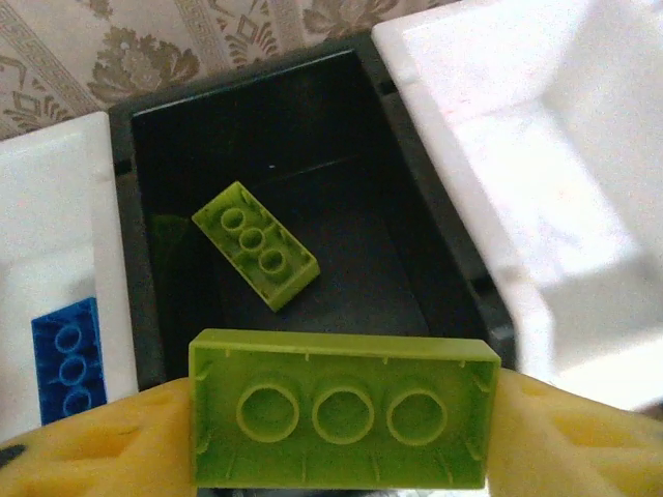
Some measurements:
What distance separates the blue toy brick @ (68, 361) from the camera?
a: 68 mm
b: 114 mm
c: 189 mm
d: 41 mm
c
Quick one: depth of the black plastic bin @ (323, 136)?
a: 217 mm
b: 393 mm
a
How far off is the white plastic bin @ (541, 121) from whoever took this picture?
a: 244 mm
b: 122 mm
a
